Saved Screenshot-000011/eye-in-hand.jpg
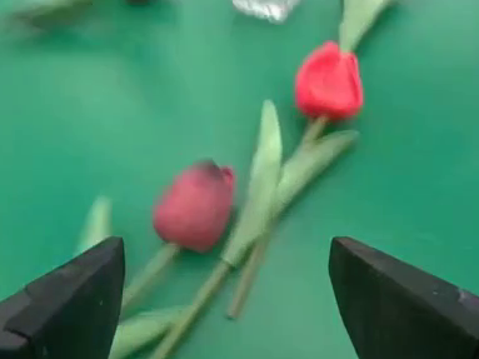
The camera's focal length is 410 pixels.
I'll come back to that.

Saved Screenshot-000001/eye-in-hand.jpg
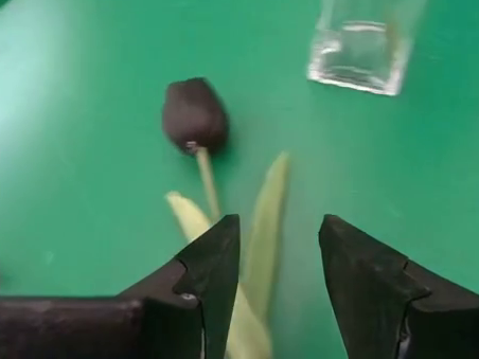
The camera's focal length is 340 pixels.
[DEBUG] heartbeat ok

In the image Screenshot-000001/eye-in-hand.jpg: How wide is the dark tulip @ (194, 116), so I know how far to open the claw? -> 3.3cm.
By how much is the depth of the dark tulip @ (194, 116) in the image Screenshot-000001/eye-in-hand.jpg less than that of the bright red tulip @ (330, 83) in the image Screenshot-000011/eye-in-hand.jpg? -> 5.7cm.
